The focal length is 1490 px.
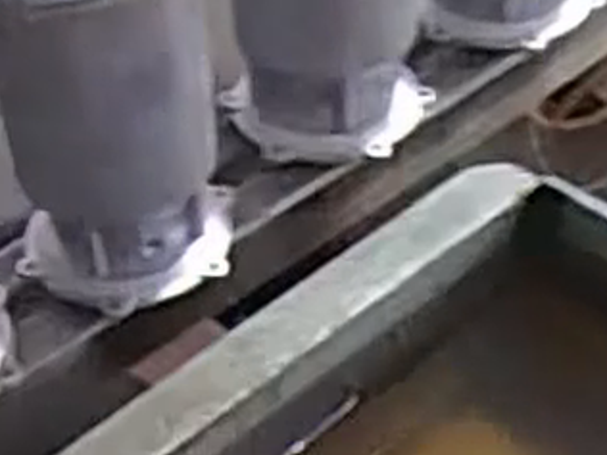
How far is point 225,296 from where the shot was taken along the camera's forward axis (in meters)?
0.936

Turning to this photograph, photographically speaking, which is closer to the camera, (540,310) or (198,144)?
(198,144)

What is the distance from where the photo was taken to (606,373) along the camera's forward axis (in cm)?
100.2

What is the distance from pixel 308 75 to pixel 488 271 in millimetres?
176

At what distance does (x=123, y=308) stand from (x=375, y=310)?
0.153m

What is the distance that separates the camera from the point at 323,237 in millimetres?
984

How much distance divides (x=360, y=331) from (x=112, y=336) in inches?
5.92

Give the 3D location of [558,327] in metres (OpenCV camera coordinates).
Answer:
(0.165, 0.065, 0.998)

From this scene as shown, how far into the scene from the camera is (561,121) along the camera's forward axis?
207.6 cm

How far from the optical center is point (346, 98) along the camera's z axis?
3.319 ft

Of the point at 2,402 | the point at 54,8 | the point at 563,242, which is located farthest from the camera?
the point at 563,242

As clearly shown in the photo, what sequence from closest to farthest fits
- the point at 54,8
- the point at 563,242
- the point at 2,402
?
the point at 54,8 → the point at 2,402 → the point at 563,242

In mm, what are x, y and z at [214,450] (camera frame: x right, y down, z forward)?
(-51, 127, 848)

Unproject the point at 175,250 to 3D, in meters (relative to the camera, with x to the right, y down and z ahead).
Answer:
(-0.079, 0.014, 0.912)

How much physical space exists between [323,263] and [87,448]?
8.39 inches

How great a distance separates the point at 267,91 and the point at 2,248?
22.5 cm

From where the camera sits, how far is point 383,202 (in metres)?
0.998

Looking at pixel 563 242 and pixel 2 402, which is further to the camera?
pixel 563 242

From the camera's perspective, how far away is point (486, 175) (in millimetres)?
999

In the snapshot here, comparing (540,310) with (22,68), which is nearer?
(22,68)

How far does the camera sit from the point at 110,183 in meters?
0.864

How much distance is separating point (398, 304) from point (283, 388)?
9.6cm

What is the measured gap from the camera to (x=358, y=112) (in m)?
1.016
